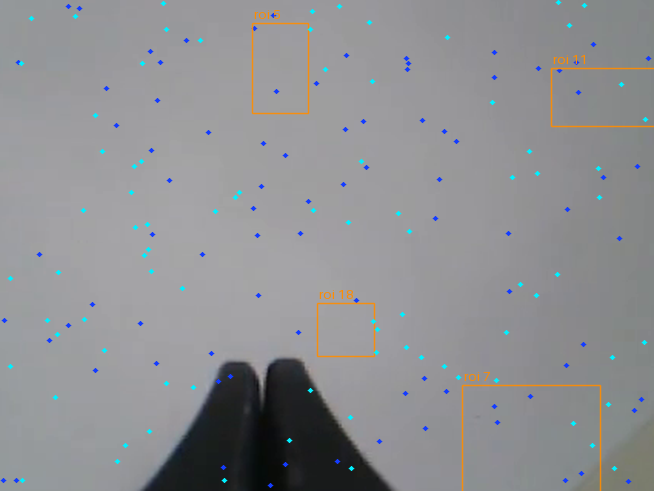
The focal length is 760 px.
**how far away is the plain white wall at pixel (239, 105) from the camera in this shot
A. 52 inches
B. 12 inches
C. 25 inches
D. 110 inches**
C

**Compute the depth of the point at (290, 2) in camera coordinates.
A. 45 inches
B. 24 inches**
B

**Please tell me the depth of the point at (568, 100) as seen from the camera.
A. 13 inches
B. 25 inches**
B

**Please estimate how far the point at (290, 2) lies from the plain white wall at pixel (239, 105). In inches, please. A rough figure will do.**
4 inches.

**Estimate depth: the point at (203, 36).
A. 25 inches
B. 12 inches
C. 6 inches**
A

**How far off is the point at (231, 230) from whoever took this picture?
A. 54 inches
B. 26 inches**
B

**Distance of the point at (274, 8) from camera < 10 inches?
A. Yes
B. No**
B

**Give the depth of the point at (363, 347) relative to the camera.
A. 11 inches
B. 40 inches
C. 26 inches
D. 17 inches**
C

